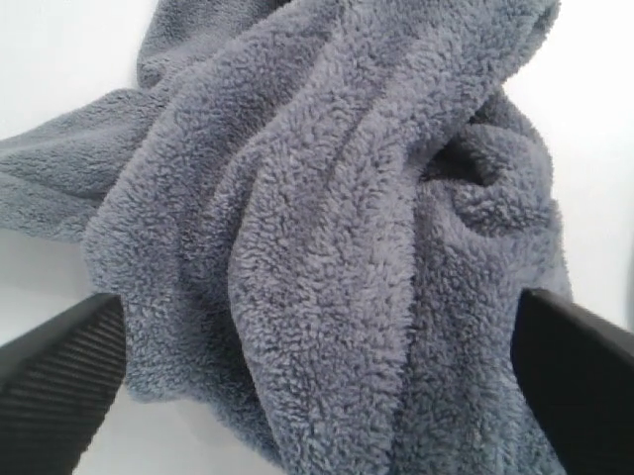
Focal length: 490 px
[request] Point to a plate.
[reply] I can't spot any plate.
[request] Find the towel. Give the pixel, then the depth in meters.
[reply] 327,198, 0.15 metres
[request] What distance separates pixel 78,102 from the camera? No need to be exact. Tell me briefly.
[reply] It's about 0.28 metres away.
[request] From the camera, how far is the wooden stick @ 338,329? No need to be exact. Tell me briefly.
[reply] I'd need a view that shows the wooden stick, and this one doesn't.
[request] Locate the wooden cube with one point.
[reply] I can't spot any wooden cube.
